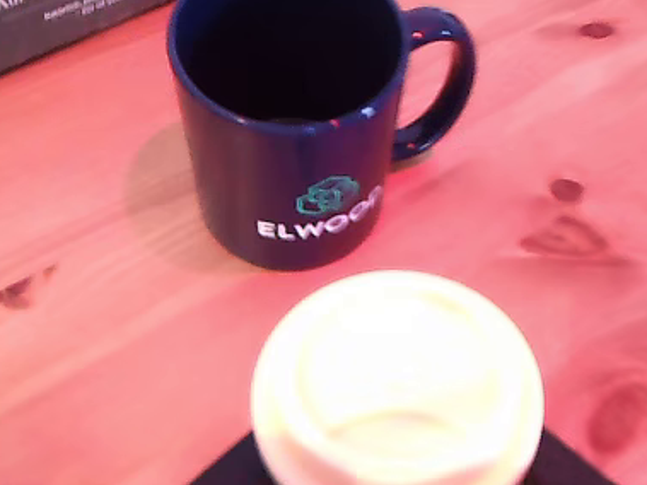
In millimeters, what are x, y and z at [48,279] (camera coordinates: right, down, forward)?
(-110, 15, 318)

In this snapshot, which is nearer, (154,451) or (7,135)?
(154,451)

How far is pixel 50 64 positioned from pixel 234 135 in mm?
167

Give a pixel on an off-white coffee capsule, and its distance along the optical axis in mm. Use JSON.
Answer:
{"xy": [398, 395], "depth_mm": 93}

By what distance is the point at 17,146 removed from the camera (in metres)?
0.349

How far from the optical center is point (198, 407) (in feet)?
0.965

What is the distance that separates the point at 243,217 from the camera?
292mm

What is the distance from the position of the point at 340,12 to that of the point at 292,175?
0.241 feet

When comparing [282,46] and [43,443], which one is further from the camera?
[282,46]

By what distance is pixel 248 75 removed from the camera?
12.63 inches

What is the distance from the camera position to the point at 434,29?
0.924 feet

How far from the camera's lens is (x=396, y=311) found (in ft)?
0.331

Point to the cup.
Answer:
(297, 113)

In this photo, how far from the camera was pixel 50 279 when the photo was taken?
318mm

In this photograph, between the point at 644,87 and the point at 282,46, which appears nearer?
the point at 282,46

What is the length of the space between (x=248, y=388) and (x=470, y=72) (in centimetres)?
15.3

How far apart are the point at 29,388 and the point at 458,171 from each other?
0.200 meters

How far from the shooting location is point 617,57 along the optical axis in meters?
0.392

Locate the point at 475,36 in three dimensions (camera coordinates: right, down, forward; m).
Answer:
(0.078, -0.106, 0.395)
